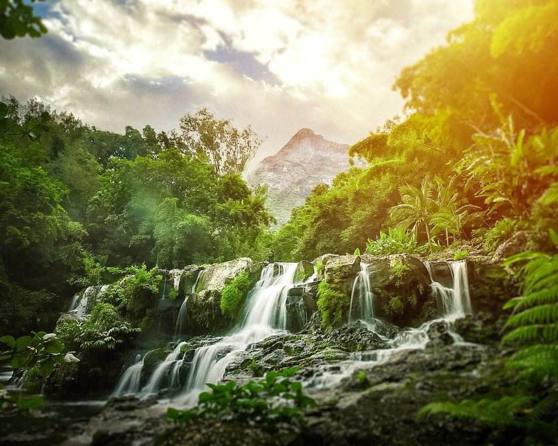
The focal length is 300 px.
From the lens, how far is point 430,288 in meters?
7.88

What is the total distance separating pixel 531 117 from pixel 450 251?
28.0 feet

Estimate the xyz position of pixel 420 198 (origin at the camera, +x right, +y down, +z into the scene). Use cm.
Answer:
(662, -117, 1421)

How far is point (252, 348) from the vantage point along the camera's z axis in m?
7.76

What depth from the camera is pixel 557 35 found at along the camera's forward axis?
4.05 metres

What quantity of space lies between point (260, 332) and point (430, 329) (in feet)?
17.0

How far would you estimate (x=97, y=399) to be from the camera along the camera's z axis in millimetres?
7703

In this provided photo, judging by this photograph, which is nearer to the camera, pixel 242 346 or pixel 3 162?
pixel 242 346

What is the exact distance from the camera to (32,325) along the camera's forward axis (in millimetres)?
14758

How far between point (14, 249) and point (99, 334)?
30.8 feet

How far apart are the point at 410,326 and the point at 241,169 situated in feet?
67.7

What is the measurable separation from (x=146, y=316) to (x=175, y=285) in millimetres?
1941

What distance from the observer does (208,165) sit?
21.8m

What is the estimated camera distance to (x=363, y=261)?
9.30 meters

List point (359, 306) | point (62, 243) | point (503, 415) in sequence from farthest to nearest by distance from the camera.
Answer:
point (62, 243) → point (359, 306) → point (503, 415)

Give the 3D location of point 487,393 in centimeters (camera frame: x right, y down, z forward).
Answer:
(233, 191, 338)

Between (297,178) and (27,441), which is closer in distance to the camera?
(27,441)

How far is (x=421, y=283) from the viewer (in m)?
7.94

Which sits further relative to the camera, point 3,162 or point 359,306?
point 3,162

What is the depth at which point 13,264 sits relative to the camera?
15680 millimetres

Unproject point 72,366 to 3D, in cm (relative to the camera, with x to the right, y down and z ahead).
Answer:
(-564, 390, 827)

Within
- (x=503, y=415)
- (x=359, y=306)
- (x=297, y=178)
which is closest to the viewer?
(x=503, y=415)

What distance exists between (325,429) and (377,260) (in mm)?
6277
